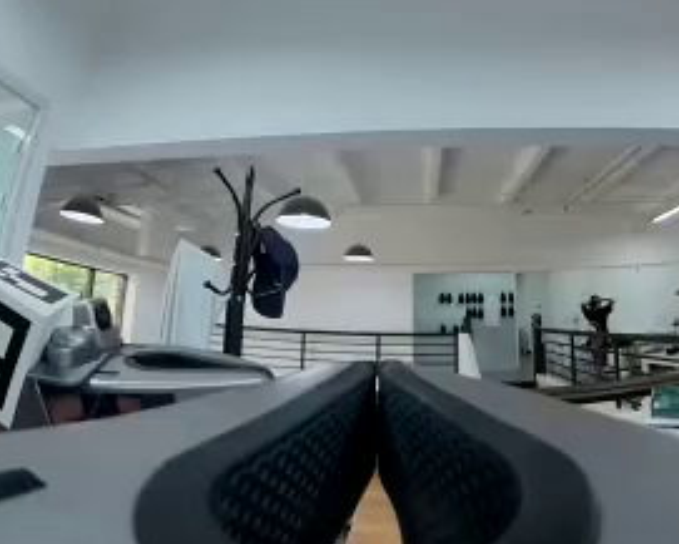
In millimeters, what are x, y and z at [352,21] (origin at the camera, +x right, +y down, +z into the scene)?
(43, -1343, 1749)

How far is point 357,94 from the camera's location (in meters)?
1.69

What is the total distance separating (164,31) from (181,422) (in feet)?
8.87

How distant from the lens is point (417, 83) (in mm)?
1633

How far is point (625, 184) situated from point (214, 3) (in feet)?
19.20

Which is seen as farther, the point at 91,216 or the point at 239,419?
the point at 91,216

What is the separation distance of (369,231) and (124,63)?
5016 mm

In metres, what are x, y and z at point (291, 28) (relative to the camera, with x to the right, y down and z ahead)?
(-0.297, -1.333, 1.820)

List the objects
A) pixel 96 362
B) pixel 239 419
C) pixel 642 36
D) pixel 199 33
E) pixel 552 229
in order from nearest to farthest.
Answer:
pixel 239 419
pixel 96 362
pixel 642 36
pixel 199 33
pixel 552 229

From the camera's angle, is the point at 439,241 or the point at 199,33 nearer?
the point at 199,33

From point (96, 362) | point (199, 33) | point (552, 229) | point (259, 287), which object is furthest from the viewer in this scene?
point (552, 229)

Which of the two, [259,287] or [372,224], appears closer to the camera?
[259,287]

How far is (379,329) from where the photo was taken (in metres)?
6.70

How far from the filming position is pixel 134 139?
1938 millimetres

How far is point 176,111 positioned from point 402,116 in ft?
4.11

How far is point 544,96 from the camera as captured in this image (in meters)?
1.49

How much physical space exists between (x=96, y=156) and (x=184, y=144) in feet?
2.37

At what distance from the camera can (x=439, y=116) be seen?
1589 mm

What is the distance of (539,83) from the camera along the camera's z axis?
4.913 feet

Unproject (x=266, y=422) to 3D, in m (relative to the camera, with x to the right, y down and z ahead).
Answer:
(-0.016, 0.034, 0.086)

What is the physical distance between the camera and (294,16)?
182.7 centimetres

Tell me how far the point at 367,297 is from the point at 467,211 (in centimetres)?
232.3

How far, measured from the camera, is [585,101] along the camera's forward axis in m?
1.44
